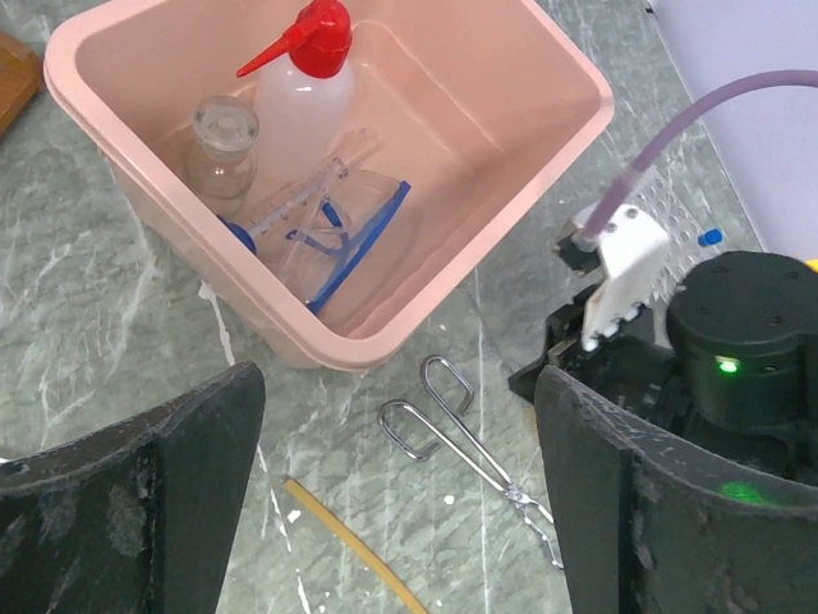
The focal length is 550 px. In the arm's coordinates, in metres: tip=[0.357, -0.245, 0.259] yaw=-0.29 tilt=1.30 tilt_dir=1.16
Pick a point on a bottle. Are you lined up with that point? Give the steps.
Bottle: pixel (307, 73)
Going straight down, the gripper lands at: (261, 465)
Offset right in the picture: about -0.015 m (measured in the arm's xy plane; from this camera angle, the point appears right of the landing spot)
Offset up in the picture: about 0.212 m
Picture right, in the arm's axes = (cos(yaw), sin(yaw)) = (cos(-0.29), sin(-0.29)) = (0.958, -0.286)
Picture up, in the arm's axes = (-sin(yaw), cos(yaw)) = (0.286, 0.958)
Move = offset right * picture right + offset up * picture up = -0.015 * (0.958, -0.286) + 0.212 * (0.286, 0.958) = (0.046, 0.207) m
Goal = tip + move = (0.357, -0.245) + (0.046, 0.207) = (0.403, -0.038) m
Length of the move = sqrt(0.046^2 + 0.207^2) = 0.212 m
Lined up (within 0.02 m)? 0.212 >= 0.02, so no
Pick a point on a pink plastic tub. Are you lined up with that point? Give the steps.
Pink plastic tub: pixel (483, 101)
Going straight down, the gripper lands at: (261, 465)
Offset right in the picture: about 0.133 m
Offset up in the picture: about 0.285 m
Picture right, in the arm's axes = (cos(yaw), sin(yaw)) = (cos(-0.29), sin(-0.29)) = (0.958, -0.286)
Picture up, in the arm's axes = (-sin(yaw), cos(yaw)) = (0.286, 0.958)
Move = offset right * picture right + offset up * picture up = 0.133 * (0.958, -0.286) + 0.285 * (0.286, 0.958) = (0.209, 0.235) m
Goal = tip + move = (0.357, -0.245) + (0.209, 0.235) = (0.566, -0.010) m
Length of the move = sqrt(0.209^2 + 0.235^2) = 0.314 m
Lined up (within 0.02 m)? 0.314 >= 0.02, so no
